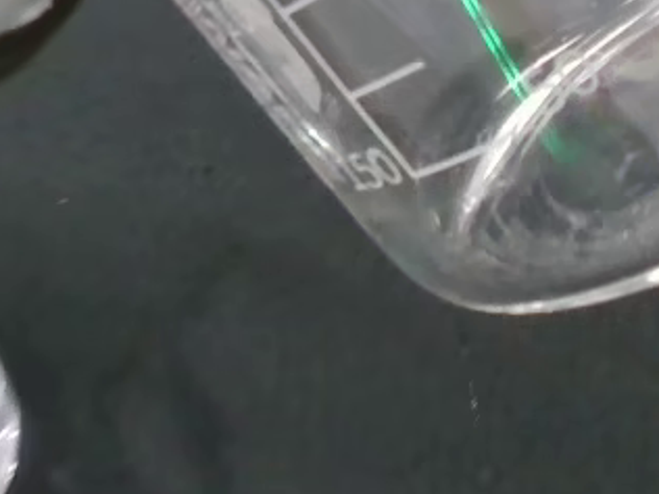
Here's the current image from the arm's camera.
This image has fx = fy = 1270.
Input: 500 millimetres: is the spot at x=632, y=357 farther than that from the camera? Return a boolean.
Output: False
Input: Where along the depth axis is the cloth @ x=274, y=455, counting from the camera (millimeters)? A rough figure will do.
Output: The cloth @ x=274, y=455 sits about 258 millimetres away.
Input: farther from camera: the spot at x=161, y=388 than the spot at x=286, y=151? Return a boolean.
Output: False
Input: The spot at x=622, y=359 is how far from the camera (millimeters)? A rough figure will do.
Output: Looks like 259 millimetres.
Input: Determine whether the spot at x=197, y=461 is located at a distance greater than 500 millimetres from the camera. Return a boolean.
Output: False
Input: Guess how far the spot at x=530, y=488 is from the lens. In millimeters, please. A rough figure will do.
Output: The spot at x=530, y=488 sits about 244 millimetres away.
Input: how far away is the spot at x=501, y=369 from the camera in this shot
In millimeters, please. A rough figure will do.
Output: About 262 millimetres.
